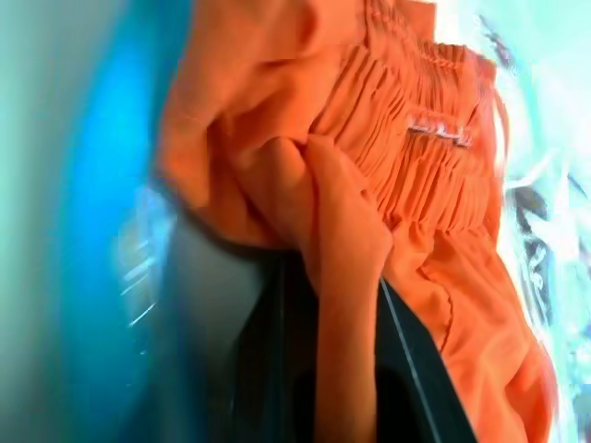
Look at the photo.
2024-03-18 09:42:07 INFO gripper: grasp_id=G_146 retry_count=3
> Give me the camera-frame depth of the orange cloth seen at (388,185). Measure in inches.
4.4
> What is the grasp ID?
G_146
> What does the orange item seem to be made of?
It seems to be made of a thin, soft fabric.
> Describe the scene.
A bright orange piece of fabric with a gathered, stretchy-looking section hangs across the middle of the view. Behind it are dark shapes, a blurry blue and grey area on the left, and a bright area on the right that looks like clear, shiny plastic. Much of the background is out of focus.
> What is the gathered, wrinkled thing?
It is a piece of orange cloth, possibly a garment.
